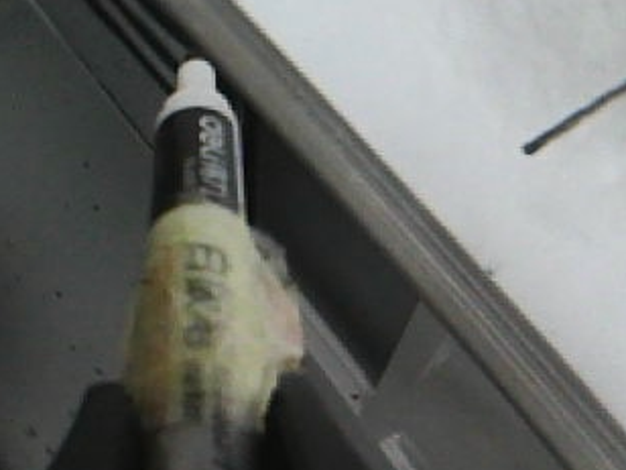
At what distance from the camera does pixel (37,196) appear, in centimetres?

117.0

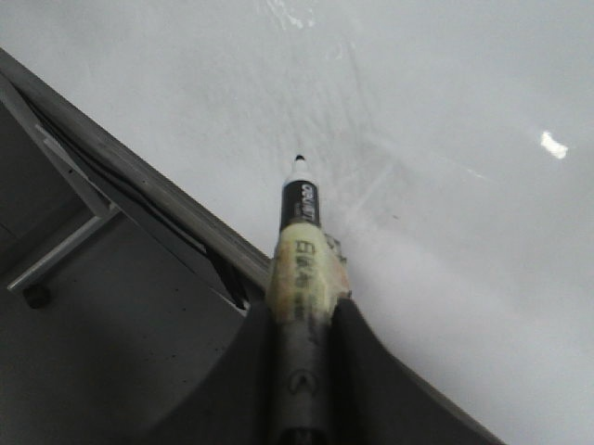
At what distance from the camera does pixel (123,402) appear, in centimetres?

102.3

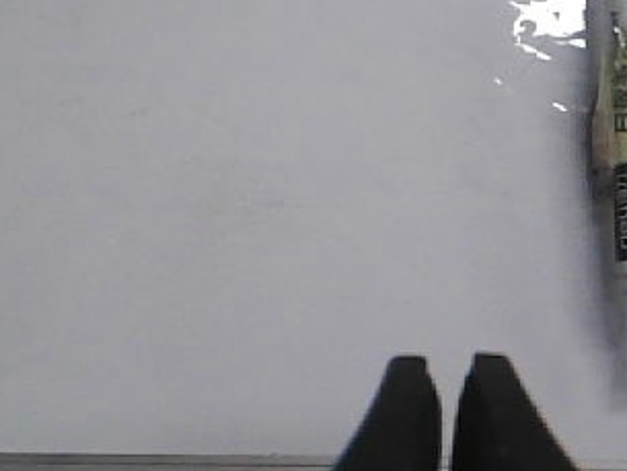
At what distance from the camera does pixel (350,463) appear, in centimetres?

9.1

